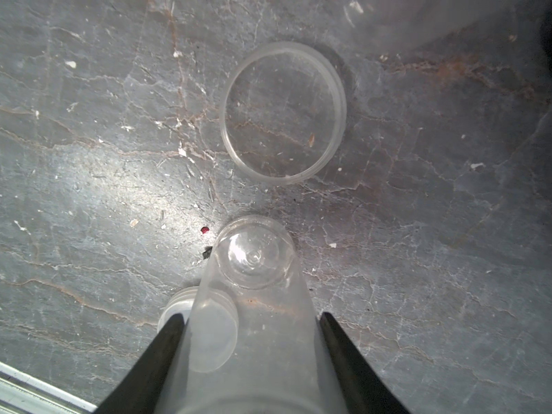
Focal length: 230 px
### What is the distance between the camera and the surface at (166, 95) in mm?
122 millimeters

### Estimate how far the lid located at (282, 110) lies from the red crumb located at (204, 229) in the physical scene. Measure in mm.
83 millimeters

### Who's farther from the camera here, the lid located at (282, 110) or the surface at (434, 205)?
The surface at (434, 205)

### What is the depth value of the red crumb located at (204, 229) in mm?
147 millimeters

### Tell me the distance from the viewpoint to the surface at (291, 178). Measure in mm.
142 millimeters

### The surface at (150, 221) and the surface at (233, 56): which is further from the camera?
The surface at (150, 221)

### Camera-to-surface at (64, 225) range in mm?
137 millimeters

